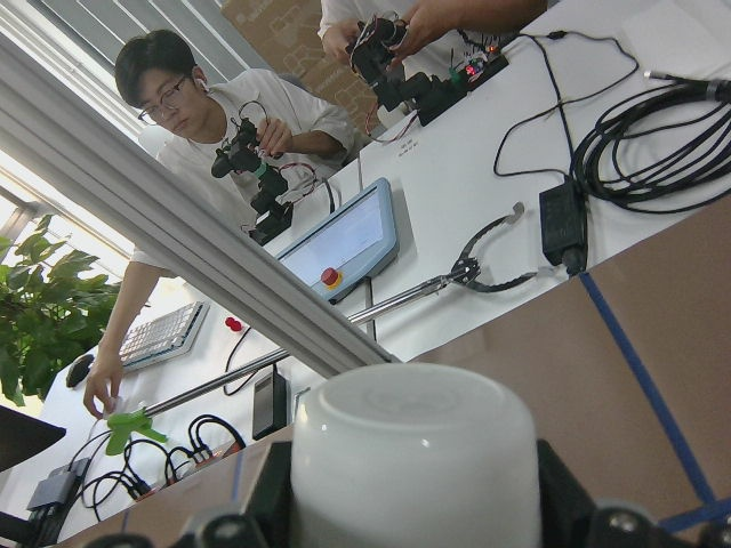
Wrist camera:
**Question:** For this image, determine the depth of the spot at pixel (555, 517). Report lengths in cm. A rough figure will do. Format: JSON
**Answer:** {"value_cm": 13}

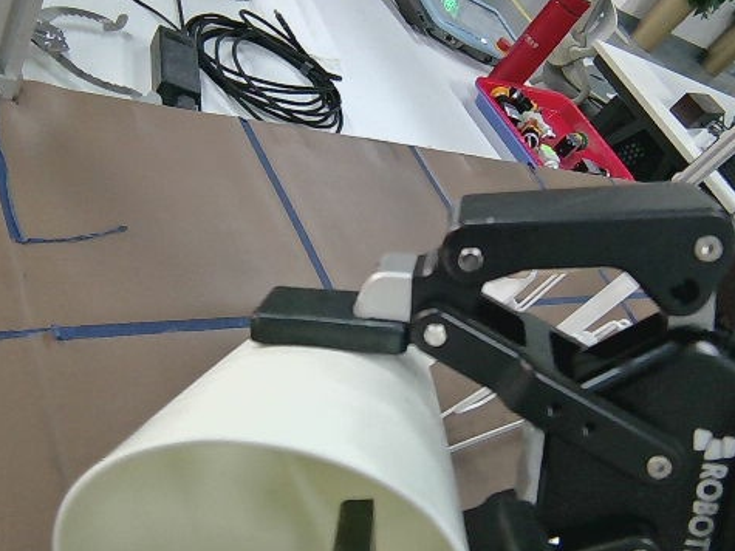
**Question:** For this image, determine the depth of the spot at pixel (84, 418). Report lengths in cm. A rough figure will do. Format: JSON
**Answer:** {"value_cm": 43}

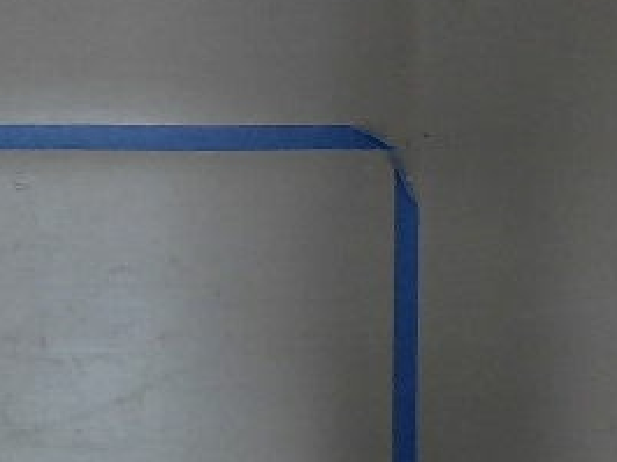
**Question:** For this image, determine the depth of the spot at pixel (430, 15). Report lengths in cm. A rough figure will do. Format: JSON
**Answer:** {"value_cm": 43}

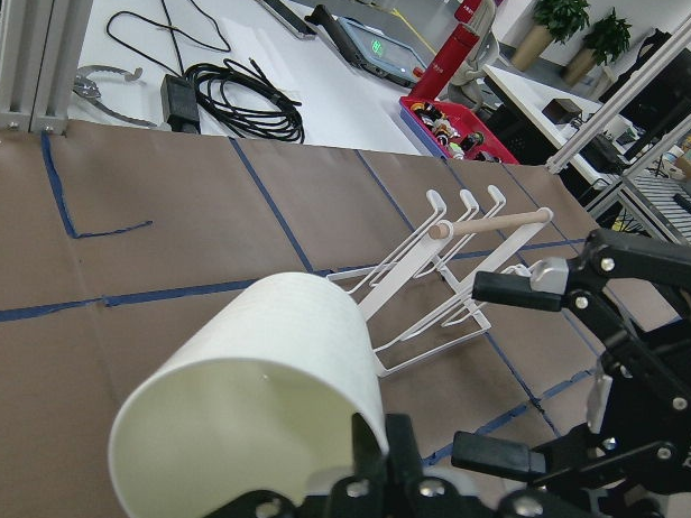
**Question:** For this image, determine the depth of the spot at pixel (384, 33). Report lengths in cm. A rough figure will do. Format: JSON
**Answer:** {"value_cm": 152}

